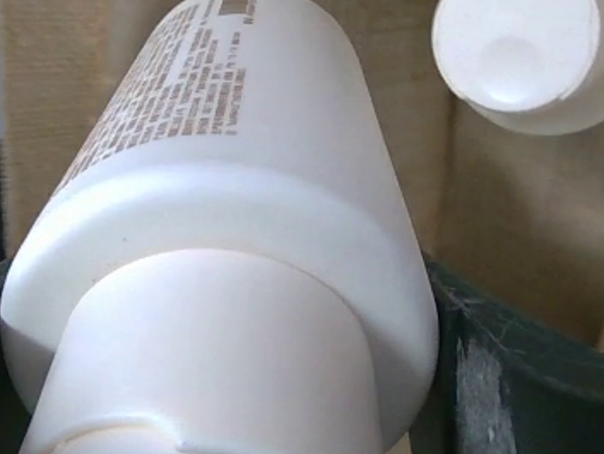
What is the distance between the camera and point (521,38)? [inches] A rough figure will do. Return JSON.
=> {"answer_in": 7}
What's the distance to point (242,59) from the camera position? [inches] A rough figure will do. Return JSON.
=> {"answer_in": 5}
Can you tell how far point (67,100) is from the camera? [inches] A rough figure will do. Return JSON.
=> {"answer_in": 8}
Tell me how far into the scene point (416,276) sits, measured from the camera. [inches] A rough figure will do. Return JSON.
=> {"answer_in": 4}
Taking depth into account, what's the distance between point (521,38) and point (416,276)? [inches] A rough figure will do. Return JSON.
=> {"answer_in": 4}
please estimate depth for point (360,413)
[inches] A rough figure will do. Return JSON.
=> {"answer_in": 4}
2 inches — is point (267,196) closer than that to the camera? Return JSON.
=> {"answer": false}
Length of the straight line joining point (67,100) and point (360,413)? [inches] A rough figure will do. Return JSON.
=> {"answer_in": 6}
